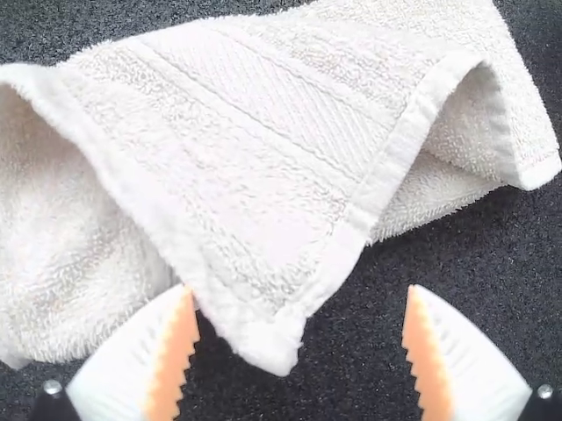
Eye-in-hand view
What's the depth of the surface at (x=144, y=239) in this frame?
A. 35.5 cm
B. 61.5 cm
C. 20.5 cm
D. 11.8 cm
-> D. 11.8 cm
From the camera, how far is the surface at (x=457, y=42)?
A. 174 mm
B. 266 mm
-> A. 174 mm
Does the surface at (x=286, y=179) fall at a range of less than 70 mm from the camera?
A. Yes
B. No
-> B. No
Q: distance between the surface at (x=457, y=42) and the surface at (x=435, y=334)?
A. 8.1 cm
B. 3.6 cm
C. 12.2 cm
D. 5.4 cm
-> C. 12.2 cm
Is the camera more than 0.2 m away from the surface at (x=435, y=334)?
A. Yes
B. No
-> B. No
